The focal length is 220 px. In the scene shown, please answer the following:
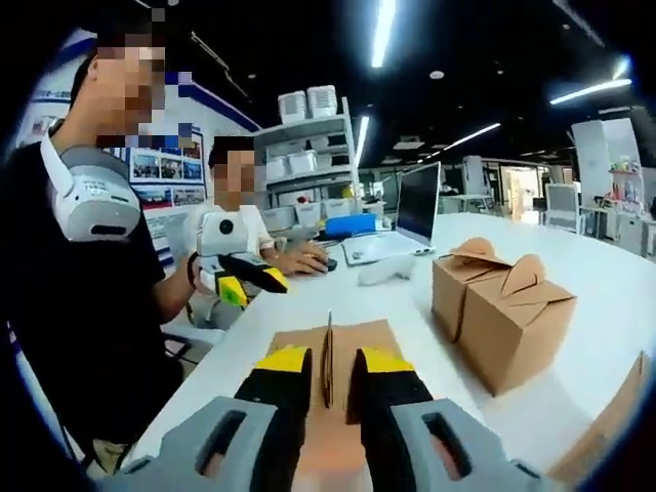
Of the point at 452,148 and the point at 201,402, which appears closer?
the point at 201,402

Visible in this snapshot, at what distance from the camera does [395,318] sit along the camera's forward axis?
310 millimetres

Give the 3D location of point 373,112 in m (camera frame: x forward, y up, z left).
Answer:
(3.532, 2.623, -0.785)

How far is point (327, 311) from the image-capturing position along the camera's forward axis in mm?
367

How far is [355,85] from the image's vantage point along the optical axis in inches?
102.33

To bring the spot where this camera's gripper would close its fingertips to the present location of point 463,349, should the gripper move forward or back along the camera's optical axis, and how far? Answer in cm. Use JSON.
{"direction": "forward", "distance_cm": 7.4}

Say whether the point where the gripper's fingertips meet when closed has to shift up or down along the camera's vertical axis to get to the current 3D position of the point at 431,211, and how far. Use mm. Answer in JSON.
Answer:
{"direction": "up", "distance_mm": 162}

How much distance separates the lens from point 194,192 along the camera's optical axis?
1.732 meters

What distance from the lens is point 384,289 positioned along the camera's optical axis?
1.368 ft

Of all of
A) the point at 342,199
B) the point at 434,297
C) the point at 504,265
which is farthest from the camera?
the point at 342,199

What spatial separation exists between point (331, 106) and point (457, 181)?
4319mm

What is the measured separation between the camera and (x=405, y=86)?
2.546 m

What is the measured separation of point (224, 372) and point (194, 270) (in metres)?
0.177

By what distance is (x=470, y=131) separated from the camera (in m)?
3.810

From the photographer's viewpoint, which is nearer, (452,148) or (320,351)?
(320,351)

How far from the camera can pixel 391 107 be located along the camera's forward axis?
3305 mm

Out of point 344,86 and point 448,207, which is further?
point 448,207

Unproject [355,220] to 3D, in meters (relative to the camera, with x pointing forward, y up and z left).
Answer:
(1.134, 0.144, -0.118)

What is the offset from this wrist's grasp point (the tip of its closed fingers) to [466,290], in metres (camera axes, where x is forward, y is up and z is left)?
(0.069, 0.010, -0.132)

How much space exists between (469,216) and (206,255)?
4.428 feet

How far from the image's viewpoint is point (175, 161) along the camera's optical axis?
145.0 centimetres

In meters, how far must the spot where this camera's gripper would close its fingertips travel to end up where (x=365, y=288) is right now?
0.318

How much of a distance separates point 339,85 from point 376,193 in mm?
3186

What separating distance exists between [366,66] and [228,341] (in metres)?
3.173

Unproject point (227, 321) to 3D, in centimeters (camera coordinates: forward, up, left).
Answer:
(65.3, -25.3, 36.5)

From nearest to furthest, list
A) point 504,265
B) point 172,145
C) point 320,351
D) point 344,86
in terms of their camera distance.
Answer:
point 320,351 → point 504,265 → point 172,145 → point 344,86

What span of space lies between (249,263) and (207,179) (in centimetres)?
216.9
